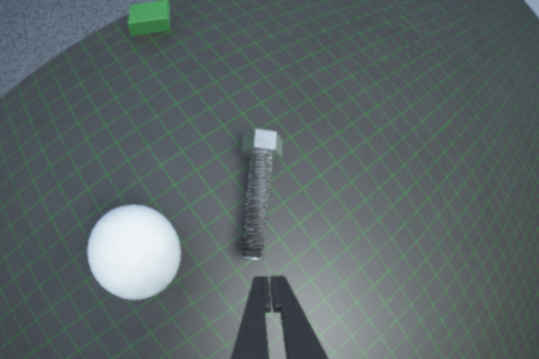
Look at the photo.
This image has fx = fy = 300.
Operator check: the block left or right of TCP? left
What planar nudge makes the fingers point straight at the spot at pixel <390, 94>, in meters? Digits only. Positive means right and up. (0.135, 0.042)
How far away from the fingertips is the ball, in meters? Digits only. 0.075
